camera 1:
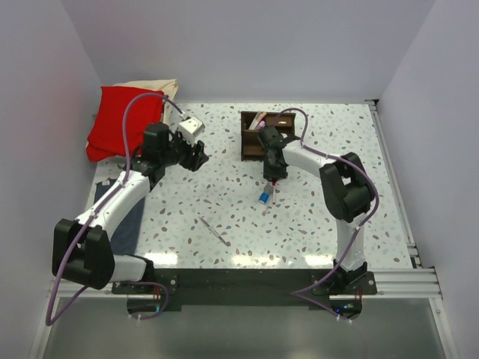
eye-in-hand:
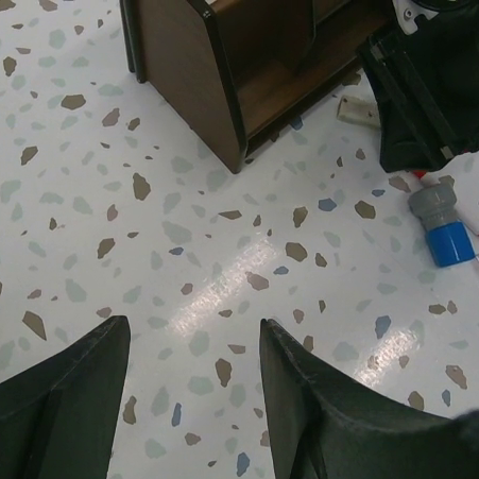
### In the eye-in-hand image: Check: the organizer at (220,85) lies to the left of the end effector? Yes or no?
no

